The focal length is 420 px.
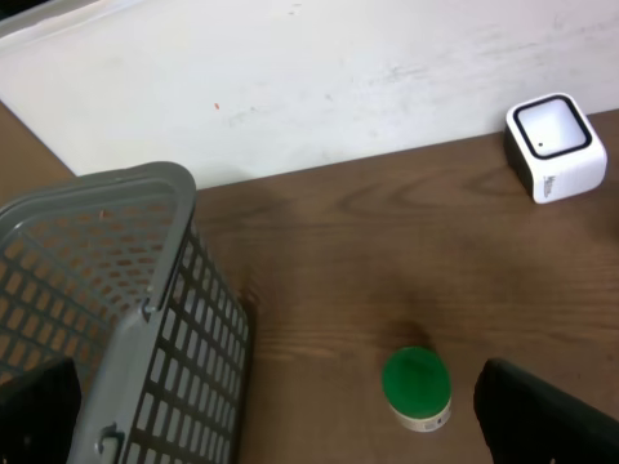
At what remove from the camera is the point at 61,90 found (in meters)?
0.65

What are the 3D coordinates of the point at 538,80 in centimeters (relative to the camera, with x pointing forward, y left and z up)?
(61.7, -32.2, 21.5)

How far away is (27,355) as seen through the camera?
482 mm

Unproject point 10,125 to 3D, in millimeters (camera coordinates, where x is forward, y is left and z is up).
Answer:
(675, 515, 184)

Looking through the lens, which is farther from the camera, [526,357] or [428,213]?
[428,213]

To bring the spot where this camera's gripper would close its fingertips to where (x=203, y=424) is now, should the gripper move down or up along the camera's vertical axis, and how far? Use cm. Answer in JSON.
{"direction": "down", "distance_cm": 15.4}

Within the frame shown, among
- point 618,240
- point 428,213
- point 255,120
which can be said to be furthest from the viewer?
point 255,120

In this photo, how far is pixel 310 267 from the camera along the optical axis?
63.5cm

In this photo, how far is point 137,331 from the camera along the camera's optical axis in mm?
619

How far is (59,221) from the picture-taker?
0.48m

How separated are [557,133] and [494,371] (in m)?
0.57

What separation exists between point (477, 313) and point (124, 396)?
41.5 cm

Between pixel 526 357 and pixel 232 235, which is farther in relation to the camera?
pixel 232 235

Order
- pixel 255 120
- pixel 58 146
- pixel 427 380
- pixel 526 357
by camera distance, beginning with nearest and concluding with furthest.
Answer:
pixel 427 380 → pixel 526 357 → pixel 255 120 → pixel 58 146

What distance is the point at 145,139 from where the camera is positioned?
0.73m

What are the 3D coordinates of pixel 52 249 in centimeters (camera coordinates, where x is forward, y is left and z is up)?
(50.8, 33.0, -2.2)

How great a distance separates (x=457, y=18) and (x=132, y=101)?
0.50 m

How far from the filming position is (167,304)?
1.049ft

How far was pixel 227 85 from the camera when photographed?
637 millimetres

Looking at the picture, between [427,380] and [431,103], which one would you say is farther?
[431,103]

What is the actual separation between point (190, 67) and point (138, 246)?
11.34 inches

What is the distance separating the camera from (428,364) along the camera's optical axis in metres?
0.43

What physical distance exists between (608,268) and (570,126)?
184 mm

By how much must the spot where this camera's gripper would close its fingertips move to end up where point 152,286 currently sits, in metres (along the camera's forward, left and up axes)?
(0.226, 0.115, -0.009)

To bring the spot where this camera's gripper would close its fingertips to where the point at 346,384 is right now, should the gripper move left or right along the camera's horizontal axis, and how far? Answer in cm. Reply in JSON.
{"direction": "right", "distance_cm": 5.3}

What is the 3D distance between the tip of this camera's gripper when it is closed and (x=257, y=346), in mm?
506

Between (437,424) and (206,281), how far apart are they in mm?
282
